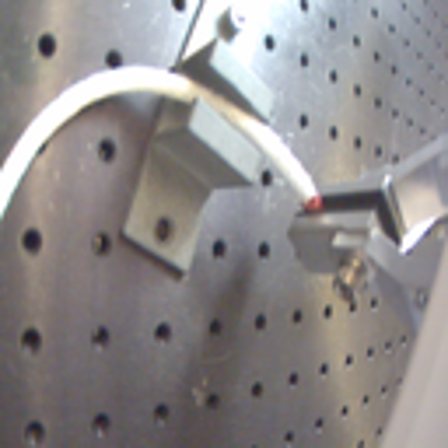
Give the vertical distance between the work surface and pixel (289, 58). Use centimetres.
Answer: 0.0
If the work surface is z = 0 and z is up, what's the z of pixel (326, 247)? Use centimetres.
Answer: 4.5
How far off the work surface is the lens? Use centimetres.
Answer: 12.5
